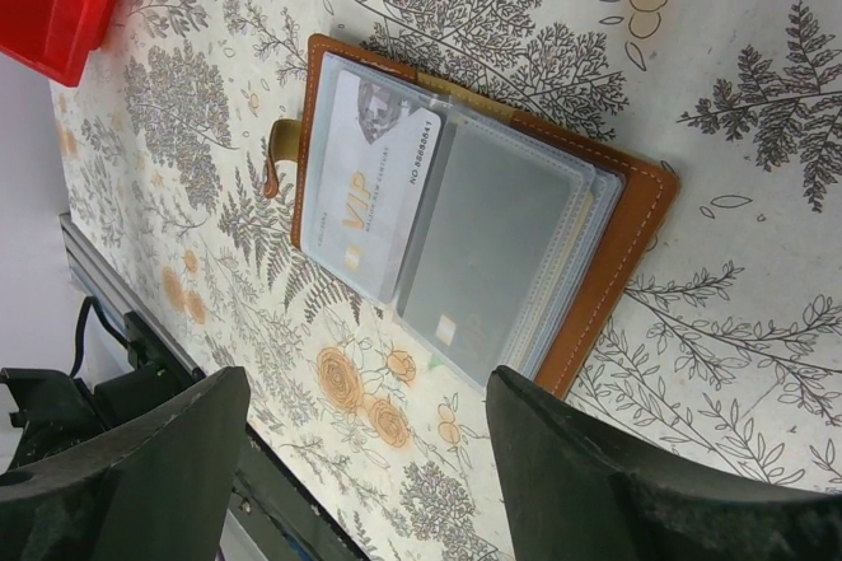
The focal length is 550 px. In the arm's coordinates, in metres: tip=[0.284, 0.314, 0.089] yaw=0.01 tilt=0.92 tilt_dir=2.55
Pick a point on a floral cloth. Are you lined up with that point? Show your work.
Floral cloth: pixel (777, 102)
Spot straight below the gripper: (512, 309)
Error right in the image ~ 0.059 m
Error up in the image ~ 0.069 m
Image right, in the arm's axes = (cos(yaw), sin(yaw)) = (cos(0.01), sin(0.01)) = (1.000, 0.010)
Image up, in the arm's axes = (-sin(yaw), cos(yaw)) = (-0.010, 1.000)
Move = error right * image right + error up * image up = 0.059 * (1.000, 0.010) + 0.069 * (-0.010, 1.000) = (0.058, 0.070) m
New position = tip + move = (0.284, 0.314) + (0.058, 0.070) = (0.342, 0.384) m
Length of the move = sqrt(0.058**2 + 0.070**2) = 0.091 m
Lined up (within 0.02 m)? 0.091 >= 0.02, so no
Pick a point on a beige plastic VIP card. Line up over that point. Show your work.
Beige plastic VIP card: pixel (370, 178)
Spot straight below the gripper: (512, 309)
Error right in the image ~ -0.072 m
Error up in the image ~ 0.037 m
Image right, in the arm's axes = (cos(yaw), sin(yaw)) = (cos(0.01), sin(0.01)) = (1.000, 0.010)
Image up, in the arm's axes = (-sin(yaw), cos(yaw)) = (-0.010, 1.000)
Move = error right * image right + error up * image up = -0.072 * (1.000, 0.010) + 0.037 * (-0.010, 1.000) = (-0.072, 0.036) m
New position = tip + move = (0.284, 0.314) + (-0.072, 0.036) = (0.212, 0.350) m
Length of the move = sqrt((-0.072)**2 + 0.036**2) = 0.080 m
Lined up already (within 0.02 m)? 0.080 >= 0.02, so no
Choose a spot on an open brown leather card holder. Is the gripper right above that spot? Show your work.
Open brown leather card holder: pixel (612, 235)
Spot straight below the gripper: (512, 309)
Error right in the image ~ 0.027 m
Error up in the image ~ 0.031 m
Image right, in the arm's axes = (cos(yaw), sin(yaw)) = (cos(0.01), sin(0.01)) = (1.000, 0.010)
Image up, in the arm's axes = (-sin(yaw), cos(yaw)) = (-0.010, 1.000)
Move = error right * image right + error up * image up = 0.027 * (1.000, 0.010) + 0.031 * (-0.010, 1.000) = (0.027, 0.031) m
New position = tip + move = (0.284, 0.314) + (0.027, 0.031) = (0.311, 0.345) m
Length of the move = sqrt(0.027**2 + 0.031**2) = 0.041 m
Lined up (within 0.02 m)? 0.041 >= 0.02, so no
